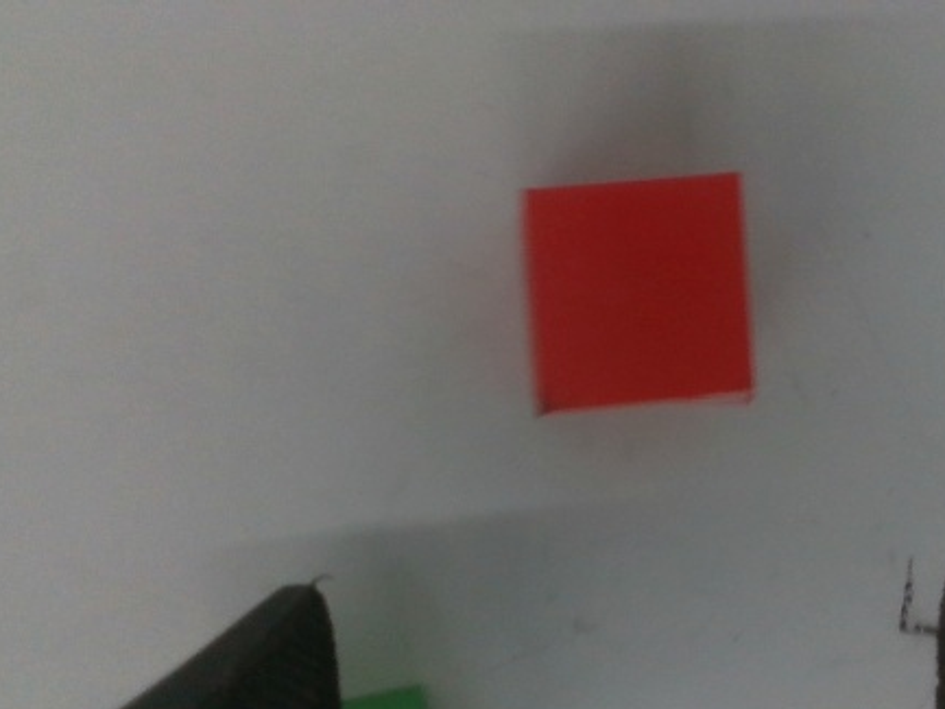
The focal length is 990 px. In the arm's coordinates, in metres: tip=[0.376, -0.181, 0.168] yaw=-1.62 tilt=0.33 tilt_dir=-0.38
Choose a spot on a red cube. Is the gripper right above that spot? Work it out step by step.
Red cube: pixel (640, 295)
Where the gripper would land: (569, 462)
Offset right in the image ≈ 0.015 m
Offset up in the image ≈ 0.043 m
Image right, in the arm's axes = (cos(yaw), sin(yaw)) = (cos(-1.62), sin(-1.62)) = (-0.049, -0.999)
Image up, in the arm's axes = (-sin(yaw), cos(yaw)) = (0.999, -0.049)
Move = offset right * image right + offset up * image up = 0.015 * (-0.049, -0.999) + 0.043 * (0.999, -0.049) = (0.042, -0.017) m
Target = tip + move = (0.376, -0.181) + (0.042, -0.017) = (0.418, -0.198) m
Distance to move = sqrt(0.042^2 + (-0.017)^2) = 0.045 m
Lined up (within 0.02 m)? 0.045 >= 0.02, so no
